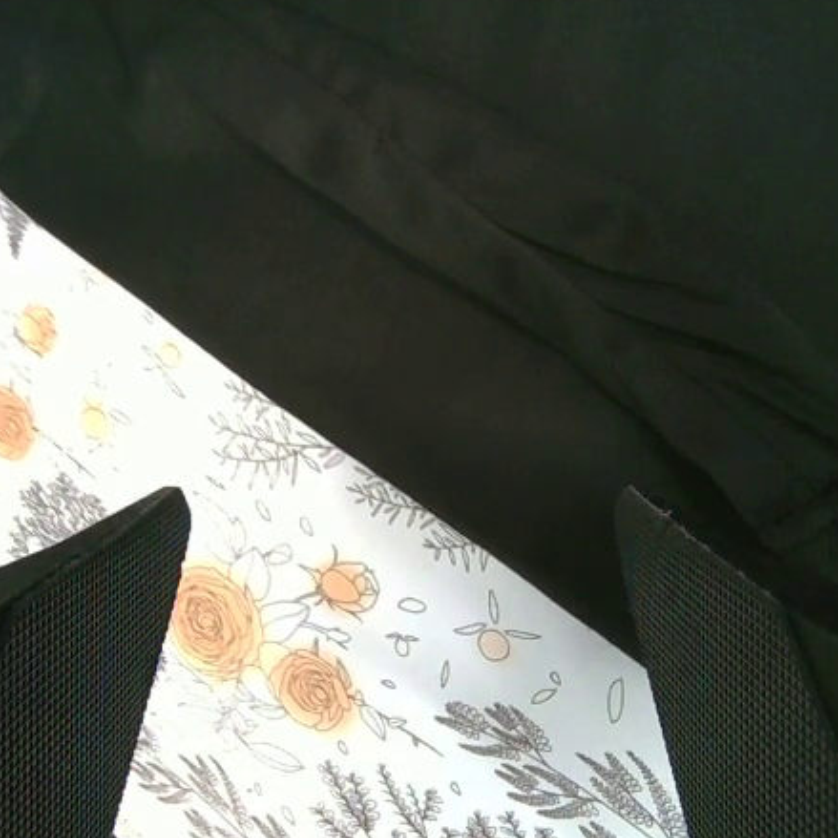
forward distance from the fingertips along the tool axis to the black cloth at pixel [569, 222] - 70 millimetres
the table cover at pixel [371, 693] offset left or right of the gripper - 10 millimetres to the left
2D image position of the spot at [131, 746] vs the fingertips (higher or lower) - lower
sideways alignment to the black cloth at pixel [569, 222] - 41 millimetres to the right
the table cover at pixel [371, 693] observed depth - 226 millimetres
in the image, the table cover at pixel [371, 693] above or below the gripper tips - below
